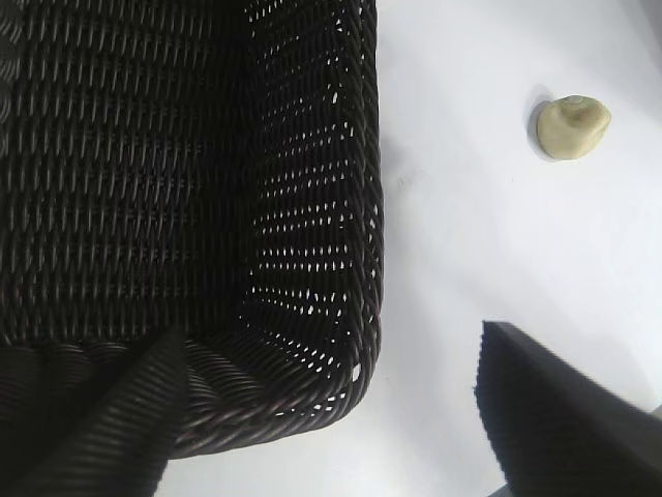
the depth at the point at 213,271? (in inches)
It's 12.2 inches away.
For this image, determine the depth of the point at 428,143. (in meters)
Maybe 0.391 meters.
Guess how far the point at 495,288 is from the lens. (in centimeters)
About 40.7 centimeters.
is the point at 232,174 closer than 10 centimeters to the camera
no
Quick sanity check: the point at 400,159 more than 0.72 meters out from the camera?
no
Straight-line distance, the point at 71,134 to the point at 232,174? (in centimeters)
Just about 8.7 centimeters.
